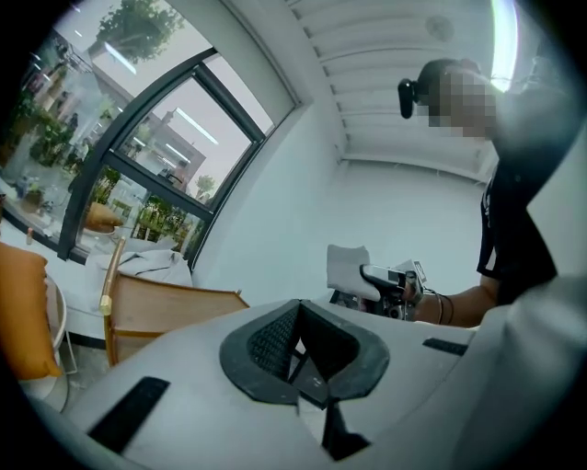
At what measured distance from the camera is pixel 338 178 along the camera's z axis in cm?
194.2

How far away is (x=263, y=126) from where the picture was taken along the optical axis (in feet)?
3.717

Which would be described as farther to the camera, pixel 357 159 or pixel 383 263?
pixel 357 159

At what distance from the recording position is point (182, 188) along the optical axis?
0.792 m

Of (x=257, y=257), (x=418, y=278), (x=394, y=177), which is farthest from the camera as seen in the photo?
(x=394, y=177)

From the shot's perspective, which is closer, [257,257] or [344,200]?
[257,257]

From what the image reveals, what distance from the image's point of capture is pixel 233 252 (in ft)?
3.068

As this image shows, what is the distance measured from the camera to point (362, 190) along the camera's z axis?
172.9cm

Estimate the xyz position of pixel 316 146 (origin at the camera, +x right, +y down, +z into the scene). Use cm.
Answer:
(25.3, -101.1, 141.4)

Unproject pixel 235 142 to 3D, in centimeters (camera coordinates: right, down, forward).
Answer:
(-49.7, -78.6, 99.7)

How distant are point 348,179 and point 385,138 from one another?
836mm

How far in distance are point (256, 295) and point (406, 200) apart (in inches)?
80.71

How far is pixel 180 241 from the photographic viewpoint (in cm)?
94.1

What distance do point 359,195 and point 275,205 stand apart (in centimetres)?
121.7

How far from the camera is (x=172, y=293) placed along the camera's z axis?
0.456 m

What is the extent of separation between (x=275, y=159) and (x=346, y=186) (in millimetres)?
1233

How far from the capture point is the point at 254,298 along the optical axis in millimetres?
1214

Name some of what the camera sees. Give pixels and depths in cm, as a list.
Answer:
- cloth (350, 269): 22.5 cm
- shelf (175, 308): 39.7 cm
